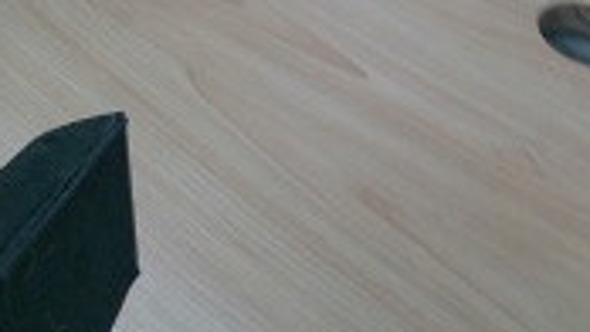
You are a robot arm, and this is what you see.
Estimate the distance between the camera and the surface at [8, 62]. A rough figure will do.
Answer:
Approximately 31 cm.
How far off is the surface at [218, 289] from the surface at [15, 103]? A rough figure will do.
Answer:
Approximately 12 cm.
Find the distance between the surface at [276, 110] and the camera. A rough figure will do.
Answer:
Approximately 30 cm.
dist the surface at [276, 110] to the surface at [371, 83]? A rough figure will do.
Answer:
Approximately 5 cm.
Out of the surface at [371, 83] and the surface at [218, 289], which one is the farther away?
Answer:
The surface at [371, 83].
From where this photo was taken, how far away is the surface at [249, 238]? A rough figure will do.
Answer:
Approximately 26 cm.
